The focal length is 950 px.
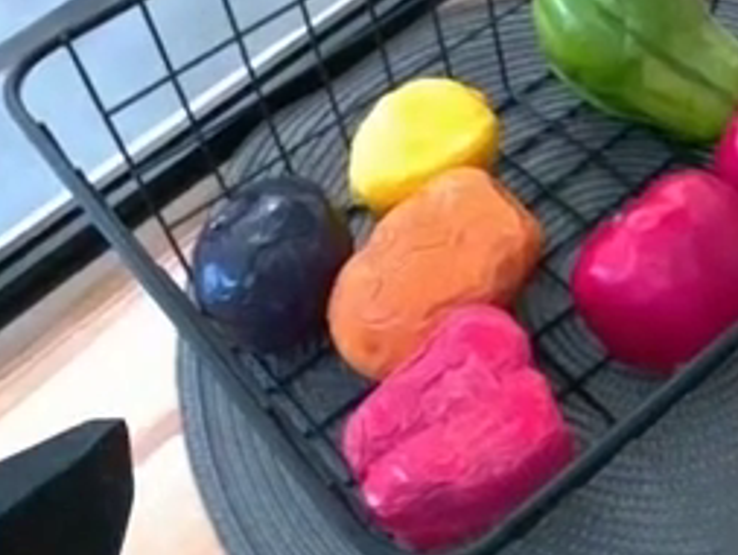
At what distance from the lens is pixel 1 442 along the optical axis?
0.373 m

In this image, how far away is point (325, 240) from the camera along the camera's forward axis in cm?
34.4

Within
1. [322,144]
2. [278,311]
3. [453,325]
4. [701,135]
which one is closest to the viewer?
[453,325]

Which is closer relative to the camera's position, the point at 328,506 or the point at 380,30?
the point at 328,506

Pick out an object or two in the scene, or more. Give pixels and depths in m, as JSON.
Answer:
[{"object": "purple fruit", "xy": [266, 252], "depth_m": 0.338}, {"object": "lemon", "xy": [427, 141], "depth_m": 0.372}, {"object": "pink pepper", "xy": [459, 422], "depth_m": 0.290}, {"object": "green pepper", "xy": [643, 51], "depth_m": 0.373}]

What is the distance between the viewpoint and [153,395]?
0.376m

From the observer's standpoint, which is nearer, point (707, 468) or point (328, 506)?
point (328, 506)

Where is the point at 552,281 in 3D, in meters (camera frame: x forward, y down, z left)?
(0.379, 0.002, -0.075)

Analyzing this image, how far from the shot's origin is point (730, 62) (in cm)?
36.7

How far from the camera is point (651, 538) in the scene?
31.4 centimetres

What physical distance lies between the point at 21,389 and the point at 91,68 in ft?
4.907

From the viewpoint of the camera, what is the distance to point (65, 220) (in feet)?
1.357

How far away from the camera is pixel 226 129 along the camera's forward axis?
437 mm

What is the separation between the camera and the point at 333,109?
0.439 metres

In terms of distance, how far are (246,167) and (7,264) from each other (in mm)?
110

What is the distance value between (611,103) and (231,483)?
0.216 m

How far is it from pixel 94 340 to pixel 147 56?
4.809 feet

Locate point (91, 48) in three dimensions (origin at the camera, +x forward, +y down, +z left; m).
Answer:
(1.807, -0.428, 0.517)
